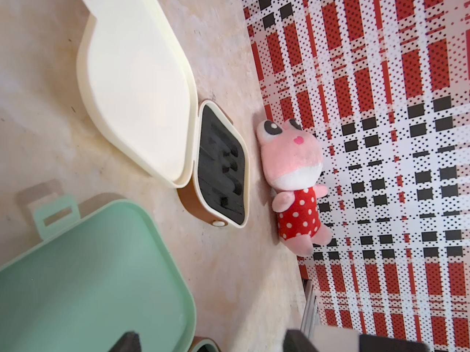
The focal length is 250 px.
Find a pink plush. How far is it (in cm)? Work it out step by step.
Position in the image: (292, 150)
Edge pixels: (286, 122), (309, 255)
Span in the image = sqrt((309 - 286)**2 + (255 - 122)**2) = 135 px
Real span ~ 19.6 cm
Depth = focal length * real span / span in the image = 250 * 19.6 / 135 = 36.3 cm
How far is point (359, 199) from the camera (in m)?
0.49
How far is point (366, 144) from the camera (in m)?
0.46
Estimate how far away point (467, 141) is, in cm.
39.5
